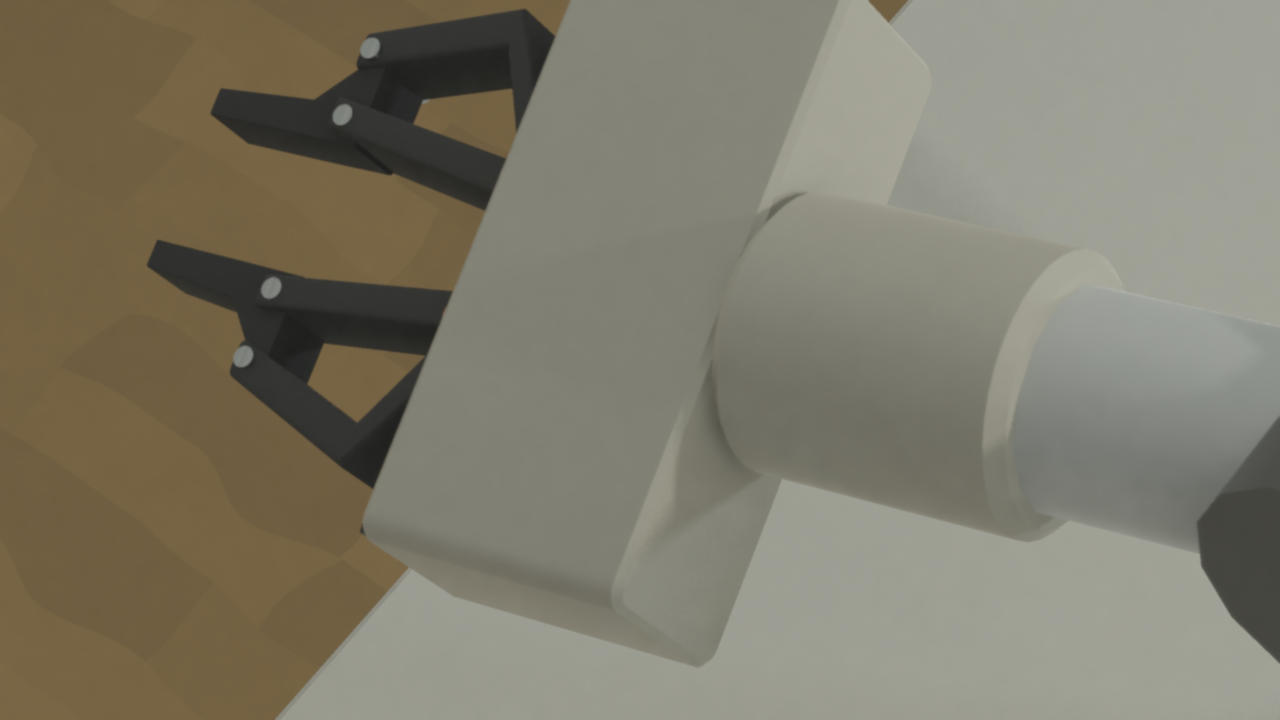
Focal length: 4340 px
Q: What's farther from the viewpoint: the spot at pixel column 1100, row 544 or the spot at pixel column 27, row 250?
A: The spot at pixel column 27, row 250.
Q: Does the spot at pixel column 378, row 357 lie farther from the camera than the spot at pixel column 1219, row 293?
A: Yes.
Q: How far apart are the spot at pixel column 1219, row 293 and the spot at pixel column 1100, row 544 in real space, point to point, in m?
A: ~0.09 m.
